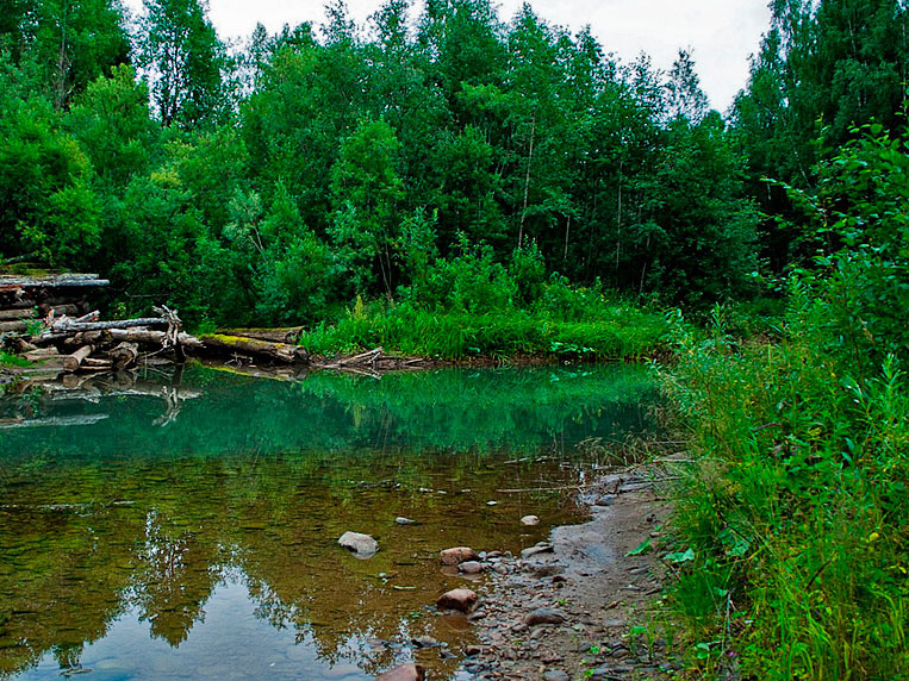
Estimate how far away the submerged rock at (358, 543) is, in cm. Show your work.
Edges: (343, 533), (375, 553)
Actual span: about 27.8 cm
Span in pixels = sqrt((375 - 343)^2 + (553 - 533)^2) = 38 px
Focal length: about 790 px
Depth = focal length * actual span / span in pixels = 790 * 27.8 / 38 = 577.9 cm
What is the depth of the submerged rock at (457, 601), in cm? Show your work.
Edges: (439, 596), (477, 602)
Actual span: about 22.4 cm
Span in pixels = sqrt((477 - 439)^2 + (602 - 596)^2) = 38 px
Depth = focal length * actual span / span in pixels = 790 * 22.4 / 38 = 465.7 cm
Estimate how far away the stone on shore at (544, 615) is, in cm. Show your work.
Edges: (523, 619), (565, 617)
Actual span: about 23.2 cm
Span in pixels = sqrt((565 - 523)^2 + (619 - 617)^2) = 42 px
Depth = focal length * actual span / span in pixels = 790 * 23.2 / 42 = 436.4 cm
